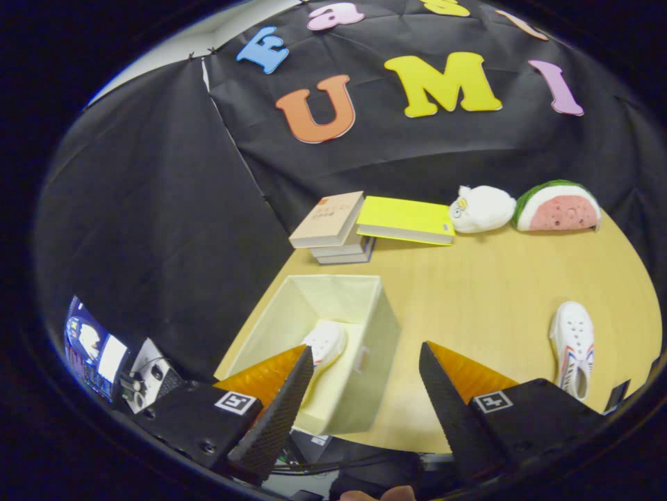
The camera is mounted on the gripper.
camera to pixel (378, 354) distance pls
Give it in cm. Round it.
Its depth is about 29 centimeters.
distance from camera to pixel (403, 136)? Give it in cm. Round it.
Somewhere near 70 centimeters.
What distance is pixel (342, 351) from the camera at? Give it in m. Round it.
Its depth is about 0.40 meters.
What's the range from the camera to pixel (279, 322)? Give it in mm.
Estimated at 391 millimeters.
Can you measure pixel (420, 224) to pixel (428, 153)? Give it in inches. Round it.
It comes to 15 inches.
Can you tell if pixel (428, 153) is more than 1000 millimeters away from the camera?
no
